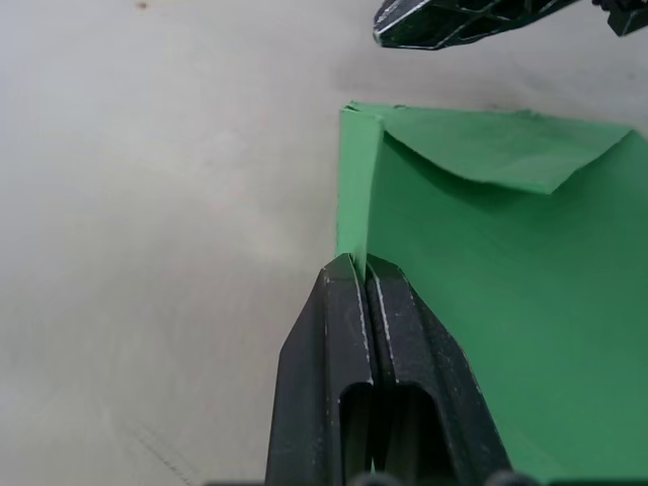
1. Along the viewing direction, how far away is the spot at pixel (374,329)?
6.6 cm
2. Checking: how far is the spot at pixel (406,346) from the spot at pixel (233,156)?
11.1 cm
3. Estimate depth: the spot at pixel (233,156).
15.0 cm
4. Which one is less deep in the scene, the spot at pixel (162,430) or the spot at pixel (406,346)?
The spot at pixel (406,346)
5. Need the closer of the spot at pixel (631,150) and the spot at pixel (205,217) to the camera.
The spot at pixel (205,217)
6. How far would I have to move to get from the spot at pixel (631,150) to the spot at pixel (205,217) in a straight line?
16.7 cm
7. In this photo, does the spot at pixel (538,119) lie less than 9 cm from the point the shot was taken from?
Nope
